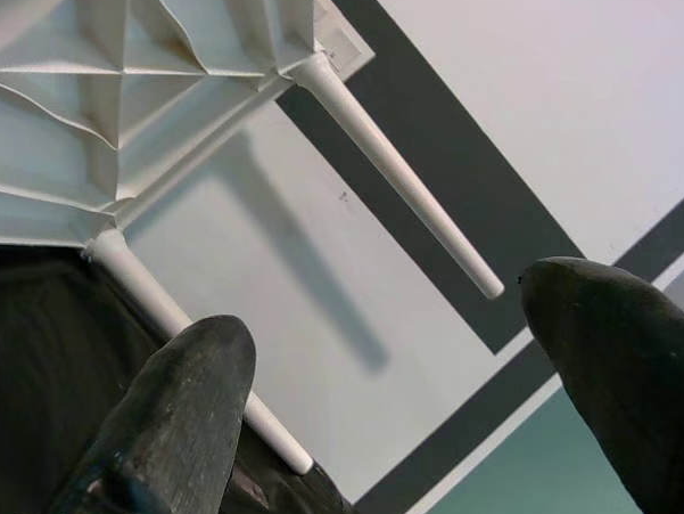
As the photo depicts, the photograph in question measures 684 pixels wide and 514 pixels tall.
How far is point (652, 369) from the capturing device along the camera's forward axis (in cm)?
6.4

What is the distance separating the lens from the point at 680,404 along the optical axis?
5.9cm

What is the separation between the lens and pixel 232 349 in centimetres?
8.8

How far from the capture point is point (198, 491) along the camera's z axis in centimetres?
6.8

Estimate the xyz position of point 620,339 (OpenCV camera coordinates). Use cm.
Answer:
(4.3, 1.3, 7.1)

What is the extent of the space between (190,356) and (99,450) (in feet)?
0.069

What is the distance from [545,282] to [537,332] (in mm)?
11

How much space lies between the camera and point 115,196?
0.949ft

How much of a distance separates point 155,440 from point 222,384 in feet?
0.066

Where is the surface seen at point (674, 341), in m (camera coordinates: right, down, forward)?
(0.046, 0.012, 0.064)

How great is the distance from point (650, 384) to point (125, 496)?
0.070 m

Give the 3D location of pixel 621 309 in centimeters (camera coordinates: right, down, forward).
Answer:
(4.5, 0.8, 7.3)

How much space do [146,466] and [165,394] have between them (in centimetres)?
1.1

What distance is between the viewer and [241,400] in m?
0.090

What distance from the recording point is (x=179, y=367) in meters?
0.073

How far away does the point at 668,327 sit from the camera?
0.066 m

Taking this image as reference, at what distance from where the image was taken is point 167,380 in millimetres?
70
